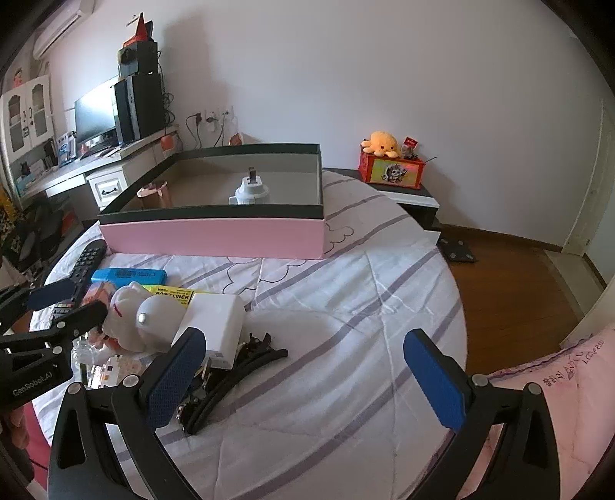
How much farther away does the white striped sheet at pixel (346, 307) sit than the white charger block at pixel (218, 327)?
A. 49 mm B. 178 mm C. 93 mm
A
What is the distance between the spot at (273, 129) and the white plug adapter at pixel (250, 190), measured point to point?
A. 1136 mm B. 2358 mm
A
For the white figurine at pixel (146, 319) and the white plug adapter at pixel (250, 190), which is farther from the camera?
A. the white figurine B. the white plug adapter
B
Between the spot at (487, 281) and the spot at (464, 202), what's closest to the camera?
A. the spot at (487, 281) B. the spot at (464, 202)
A
Could you figure out which of the spot at (423, 370) and the spot at (286, 117) is farther away?
A. the spot at (423, 370) B. the spot at (286, 117)
B
Next: depth of the spot at (471, 154) minus depth of the spot at (330, 182).
A. 745 mm B. 1466 mm C. 378 mm D. 192 mm
A
Could you estimate how far the spot at (273, 129) is from the camera?
A. 1146 mm B. 643 mm C. 2042 mm D. 3637 mm
A
I'd like to know the distance between the white striped sheet at pixel (346, 307) and the white charger block at pixel (218, 327).
A. 51 mm B. 197 mm C. 100 mm
C
